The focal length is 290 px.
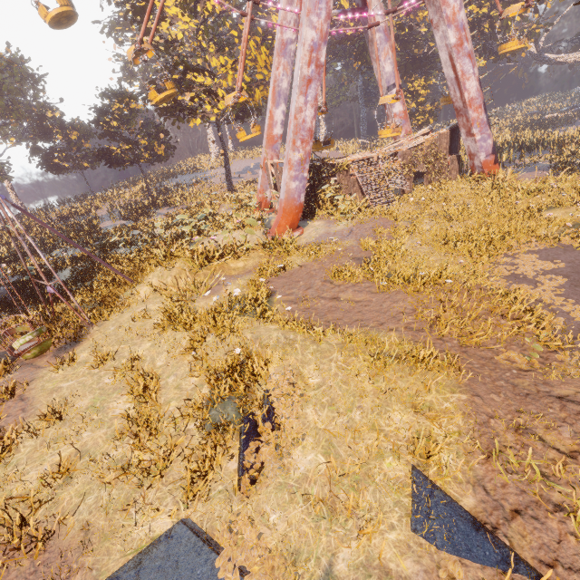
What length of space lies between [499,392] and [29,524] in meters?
8.78

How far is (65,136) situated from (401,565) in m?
53.6

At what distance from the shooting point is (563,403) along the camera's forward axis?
16.8 feet

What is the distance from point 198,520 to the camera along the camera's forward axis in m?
4.68

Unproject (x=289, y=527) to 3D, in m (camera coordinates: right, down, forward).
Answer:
(-0.01, 3.48, 4.24)

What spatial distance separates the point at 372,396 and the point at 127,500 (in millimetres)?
4824

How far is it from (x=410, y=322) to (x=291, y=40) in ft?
72.4

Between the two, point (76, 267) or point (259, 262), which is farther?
point (76, 267)

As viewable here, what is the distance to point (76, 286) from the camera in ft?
54.7

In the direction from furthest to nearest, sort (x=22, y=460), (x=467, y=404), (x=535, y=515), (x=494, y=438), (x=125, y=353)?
(x=125, y=353) > (x=22, y=460) > (x=467, y=404) > (x=494, y=438) > (x=535, y=515)

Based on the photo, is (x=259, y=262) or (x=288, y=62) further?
(x=288, y=62)

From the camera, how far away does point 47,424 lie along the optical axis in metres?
7.18

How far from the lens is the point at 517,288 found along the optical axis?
8516 millimetres

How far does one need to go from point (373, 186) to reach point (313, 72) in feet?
24.7

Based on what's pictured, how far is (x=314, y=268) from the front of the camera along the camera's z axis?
12.2 metres

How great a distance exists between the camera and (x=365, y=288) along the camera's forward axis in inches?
392

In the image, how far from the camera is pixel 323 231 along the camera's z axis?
1733 cm

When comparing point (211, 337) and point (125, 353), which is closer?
point (211, 337)

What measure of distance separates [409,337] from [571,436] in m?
3.33

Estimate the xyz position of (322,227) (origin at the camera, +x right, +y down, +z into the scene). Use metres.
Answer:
(1.98, -3.83, 17.88)

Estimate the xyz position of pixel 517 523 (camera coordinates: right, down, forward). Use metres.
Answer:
(2.96, 3.03, 3.77)

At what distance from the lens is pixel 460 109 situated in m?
18.6

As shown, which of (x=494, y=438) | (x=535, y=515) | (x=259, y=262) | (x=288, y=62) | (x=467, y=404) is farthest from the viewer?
(x=288, y=62)
